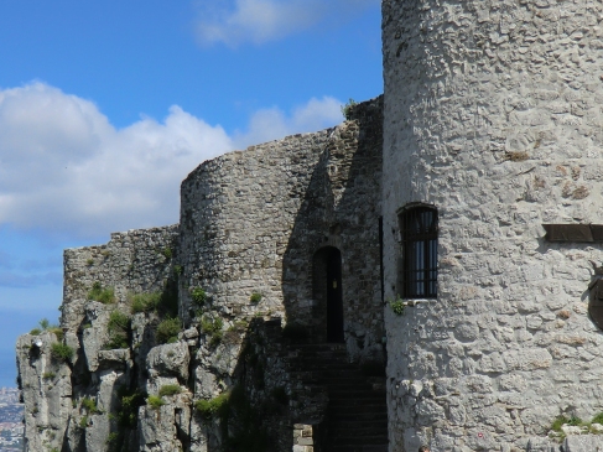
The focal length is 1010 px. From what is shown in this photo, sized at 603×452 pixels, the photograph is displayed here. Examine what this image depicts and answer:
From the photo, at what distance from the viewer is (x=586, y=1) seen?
49.3 feet

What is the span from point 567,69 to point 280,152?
411 inches

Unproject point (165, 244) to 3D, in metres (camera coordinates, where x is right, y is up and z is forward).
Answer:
(-3.94, -0.54, 29.54)

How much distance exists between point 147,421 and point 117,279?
804cm

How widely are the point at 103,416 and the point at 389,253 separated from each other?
13.8 m

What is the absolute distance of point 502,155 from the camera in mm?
15076

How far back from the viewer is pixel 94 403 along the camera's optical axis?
2820cm

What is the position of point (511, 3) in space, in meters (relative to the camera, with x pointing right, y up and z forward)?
(3.20, 3.39, 15.24)

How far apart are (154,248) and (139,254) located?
0.82m

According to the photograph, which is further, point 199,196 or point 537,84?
point 199,196

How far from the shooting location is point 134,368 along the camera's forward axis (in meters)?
28.0

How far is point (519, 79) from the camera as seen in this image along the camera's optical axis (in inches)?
594

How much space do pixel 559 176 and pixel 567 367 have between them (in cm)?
282

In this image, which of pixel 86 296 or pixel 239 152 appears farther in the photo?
pixel 86 296

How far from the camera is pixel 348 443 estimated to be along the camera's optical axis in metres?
19.7

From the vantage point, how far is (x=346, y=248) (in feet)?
74.1

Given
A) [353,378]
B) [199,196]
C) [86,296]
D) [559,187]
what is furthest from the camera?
[86,296]

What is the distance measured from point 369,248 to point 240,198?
4.20 meters

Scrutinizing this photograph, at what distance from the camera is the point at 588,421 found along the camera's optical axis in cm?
1437

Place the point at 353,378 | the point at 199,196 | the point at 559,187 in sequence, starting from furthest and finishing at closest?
the point at 199,196 > the point at 353,378 > the point at 559,187

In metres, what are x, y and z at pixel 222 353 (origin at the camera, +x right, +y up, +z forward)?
(-1.83, -2.95, 23.37)

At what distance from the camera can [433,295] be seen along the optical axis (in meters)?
15.9

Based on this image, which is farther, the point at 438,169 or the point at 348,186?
the point at 348,186
